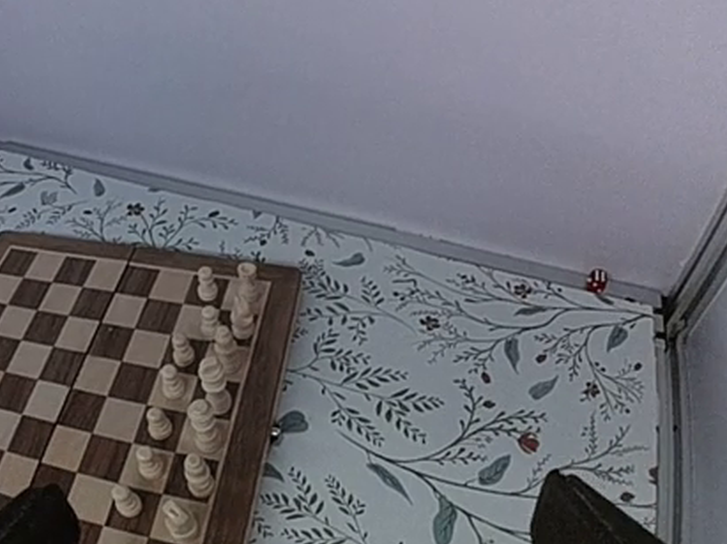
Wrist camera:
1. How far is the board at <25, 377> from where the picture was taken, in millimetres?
From the lens, the board at <25, 377> is about 388 mm away.
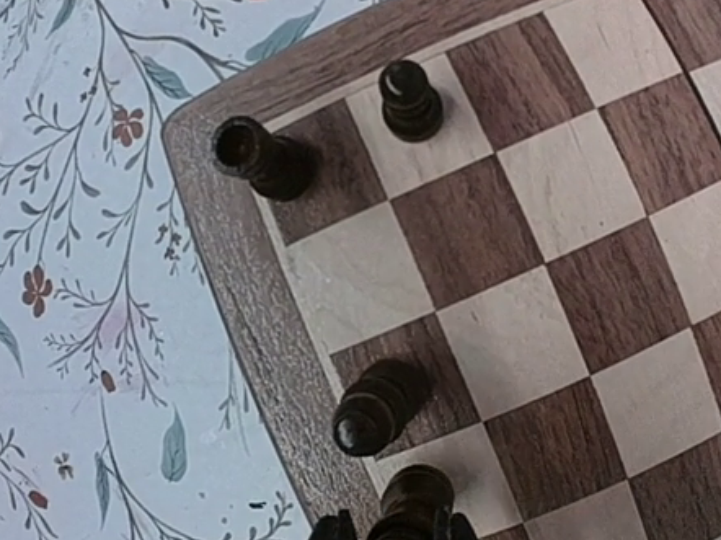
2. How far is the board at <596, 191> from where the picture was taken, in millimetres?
From the lens, the board at <596, 191> is about 130 mm away.
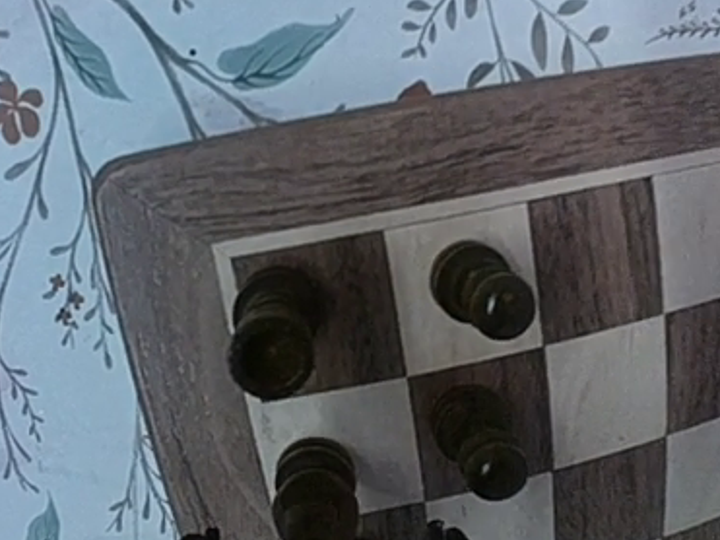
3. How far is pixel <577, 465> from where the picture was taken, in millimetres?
From the lens, pixel <577, 465> is about 142 mm away.
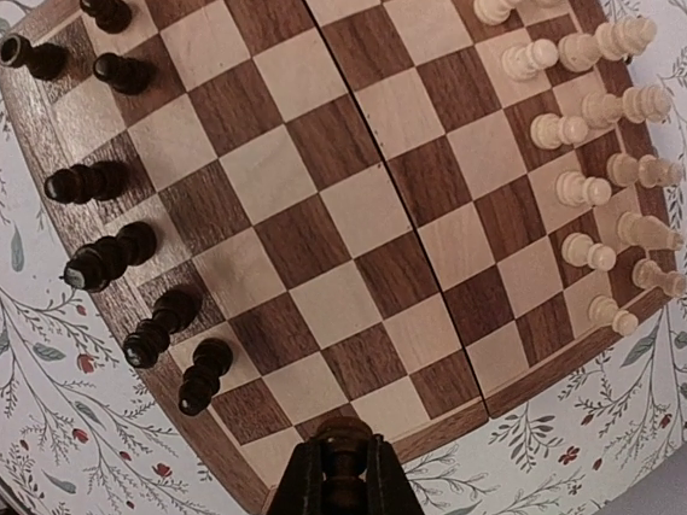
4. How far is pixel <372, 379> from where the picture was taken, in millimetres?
From the lens, pixel <372, 379> is about 181 mm away.
